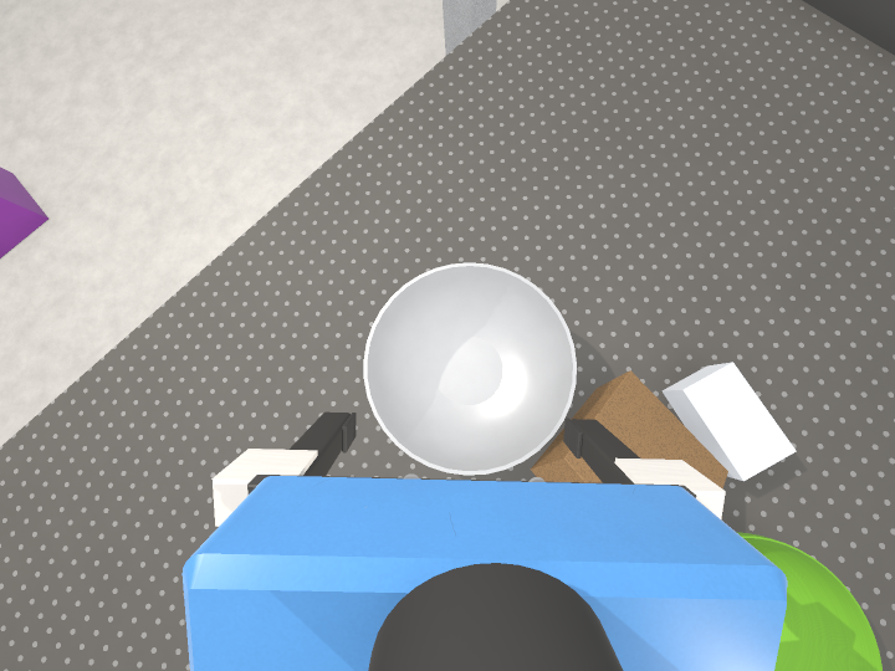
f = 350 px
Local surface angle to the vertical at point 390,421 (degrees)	13
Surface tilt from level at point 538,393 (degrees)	53
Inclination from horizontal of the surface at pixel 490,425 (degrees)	41
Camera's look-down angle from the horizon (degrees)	79
